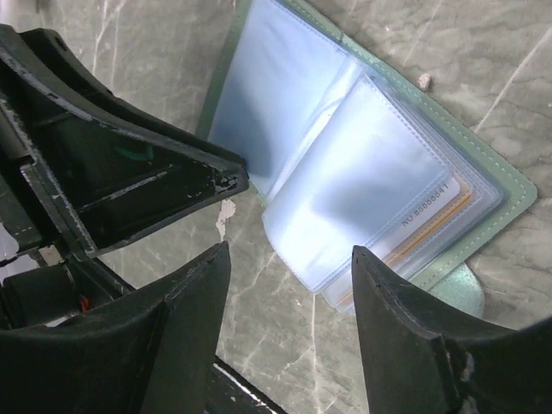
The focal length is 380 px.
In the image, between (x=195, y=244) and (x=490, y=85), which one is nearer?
(x=490, y=85)

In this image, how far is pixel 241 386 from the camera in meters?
0.29

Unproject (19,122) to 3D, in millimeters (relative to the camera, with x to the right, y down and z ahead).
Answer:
(-100, -33, 153)

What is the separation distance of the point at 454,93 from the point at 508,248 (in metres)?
0.06

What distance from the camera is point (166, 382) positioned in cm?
8.4

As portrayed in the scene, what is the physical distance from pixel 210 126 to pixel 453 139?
15.2 cm

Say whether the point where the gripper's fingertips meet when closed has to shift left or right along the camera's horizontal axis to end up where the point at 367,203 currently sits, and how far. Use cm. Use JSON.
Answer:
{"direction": "right", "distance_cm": 3.4}

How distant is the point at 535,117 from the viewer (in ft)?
0.41

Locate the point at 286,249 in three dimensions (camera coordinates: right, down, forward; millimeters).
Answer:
(6, 23, 199)

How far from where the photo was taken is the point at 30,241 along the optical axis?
0.17 m

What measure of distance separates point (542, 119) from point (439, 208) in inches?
1.83

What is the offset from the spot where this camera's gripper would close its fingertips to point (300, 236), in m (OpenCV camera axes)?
(0.007, -0.003, 0.041)

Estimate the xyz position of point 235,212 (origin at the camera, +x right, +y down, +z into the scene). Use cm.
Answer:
(-2.6, 0.4, 24.6)

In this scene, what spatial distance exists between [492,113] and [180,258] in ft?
0.80

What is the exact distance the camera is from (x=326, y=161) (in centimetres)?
16.9

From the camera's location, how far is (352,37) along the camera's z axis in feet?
0.54

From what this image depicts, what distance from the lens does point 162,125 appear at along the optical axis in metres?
0.20

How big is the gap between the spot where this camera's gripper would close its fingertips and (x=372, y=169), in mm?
49

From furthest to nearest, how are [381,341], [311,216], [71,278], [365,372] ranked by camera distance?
1. [71,278]
2. [311,216]
3. [365,372]
4. [381,341]

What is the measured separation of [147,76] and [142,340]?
0.25m

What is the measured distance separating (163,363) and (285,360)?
18.0 centimetres

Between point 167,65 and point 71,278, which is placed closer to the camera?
point 167,65

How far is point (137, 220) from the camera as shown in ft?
0.61

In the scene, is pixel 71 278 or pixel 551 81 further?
pixel 71 278

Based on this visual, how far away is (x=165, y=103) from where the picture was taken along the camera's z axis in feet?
0.89

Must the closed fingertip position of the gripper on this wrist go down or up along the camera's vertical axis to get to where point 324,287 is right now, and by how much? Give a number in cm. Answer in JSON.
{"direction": "down", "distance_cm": 2.4}

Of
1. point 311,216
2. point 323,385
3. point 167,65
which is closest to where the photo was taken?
point 311,216
